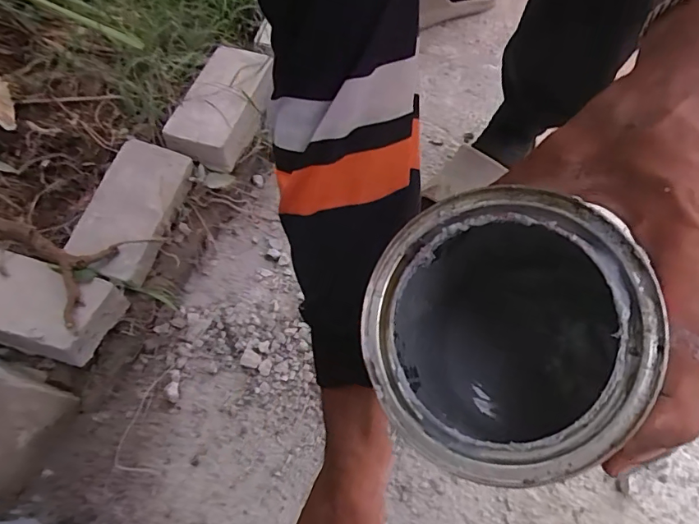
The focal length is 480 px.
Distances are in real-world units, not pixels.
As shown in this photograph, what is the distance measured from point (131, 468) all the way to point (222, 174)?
375 mm

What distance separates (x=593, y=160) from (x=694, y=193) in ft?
0.128

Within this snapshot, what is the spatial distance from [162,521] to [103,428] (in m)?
0.128

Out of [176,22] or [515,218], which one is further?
[176,22]

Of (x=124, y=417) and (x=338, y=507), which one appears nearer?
(x=338, y=507)

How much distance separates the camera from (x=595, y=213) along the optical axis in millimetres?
161

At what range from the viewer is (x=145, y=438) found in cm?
56.3

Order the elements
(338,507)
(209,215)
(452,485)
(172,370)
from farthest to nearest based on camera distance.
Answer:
(209,215), (172,370), (452,485), (338,507)

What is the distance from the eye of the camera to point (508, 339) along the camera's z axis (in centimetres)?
26.6

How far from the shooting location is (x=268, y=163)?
0.716m

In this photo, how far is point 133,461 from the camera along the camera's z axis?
1.812 ft

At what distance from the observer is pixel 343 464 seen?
1.106 feet

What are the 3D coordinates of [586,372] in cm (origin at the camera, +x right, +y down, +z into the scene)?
(12.4, 5.8, 24.6)

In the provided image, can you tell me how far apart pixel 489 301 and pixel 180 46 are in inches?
25.49

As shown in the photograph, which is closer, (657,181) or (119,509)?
(657,181)

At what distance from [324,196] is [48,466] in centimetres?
49.1

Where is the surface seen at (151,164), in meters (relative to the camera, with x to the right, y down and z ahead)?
(-0.253, -0.125, 0.618)

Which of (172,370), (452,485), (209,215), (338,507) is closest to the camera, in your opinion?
(338,507)

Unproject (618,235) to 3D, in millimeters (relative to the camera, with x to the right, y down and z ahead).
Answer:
(90, -9, 156)

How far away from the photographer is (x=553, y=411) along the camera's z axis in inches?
9.80

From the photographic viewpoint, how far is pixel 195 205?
66.3 centimetres

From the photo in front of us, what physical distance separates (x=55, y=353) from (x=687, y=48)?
0.595m

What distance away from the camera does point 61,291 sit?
1.806ft
